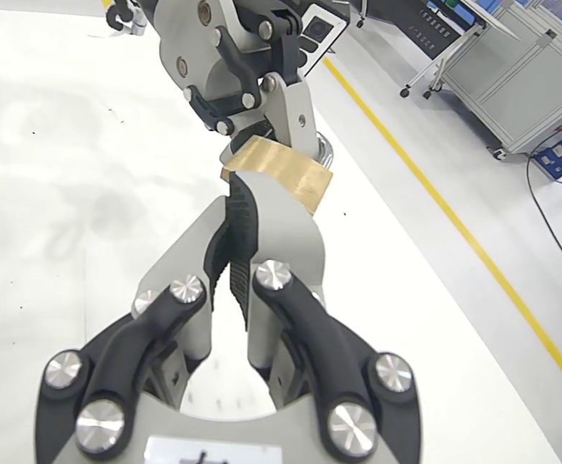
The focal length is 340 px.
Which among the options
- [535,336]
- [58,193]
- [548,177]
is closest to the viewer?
[58,193]

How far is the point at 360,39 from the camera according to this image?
119.22 inches

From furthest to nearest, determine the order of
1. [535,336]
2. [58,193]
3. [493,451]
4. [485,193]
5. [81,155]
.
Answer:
[485,193], [535,336], [493,451], [81,155], [58,193]

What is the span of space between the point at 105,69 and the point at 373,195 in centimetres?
43.1

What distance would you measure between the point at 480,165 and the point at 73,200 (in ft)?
9.611

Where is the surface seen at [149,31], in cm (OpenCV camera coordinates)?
(-20.8, -32.8, 49.4)

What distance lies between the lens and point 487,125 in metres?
2.978

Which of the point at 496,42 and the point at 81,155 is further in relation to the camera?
the point at 496,42

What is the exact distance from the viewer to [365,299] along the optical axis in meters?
0.423

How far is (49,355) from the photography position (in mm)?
245

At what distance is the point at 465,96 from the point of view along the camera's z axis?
3047 millimetres

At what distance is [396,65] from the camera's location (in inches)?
119.46

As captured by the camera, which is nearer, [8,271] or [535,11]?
[8,271]

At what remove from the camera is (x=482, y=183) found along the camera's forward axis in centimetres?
252.0

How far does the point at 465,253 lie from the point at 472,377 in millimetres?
1705

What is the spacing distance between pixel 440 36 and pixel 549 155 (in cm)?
158.9

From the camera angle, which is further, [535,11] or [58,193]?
[535,11]

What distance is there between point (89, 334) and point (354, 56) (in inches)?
119.12

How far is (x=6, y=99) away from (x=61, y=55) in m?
0.113

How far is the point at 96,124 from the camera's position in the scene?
0.365m

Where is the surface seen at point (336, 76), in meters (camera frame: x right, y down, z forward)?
(0.415, -1.108, 2.422)

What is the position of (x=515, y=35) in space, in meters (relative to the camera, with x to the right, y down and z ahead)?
(1.807, -1.494, 2.669)

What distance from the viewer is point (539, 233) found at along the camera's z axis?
99.19 inches
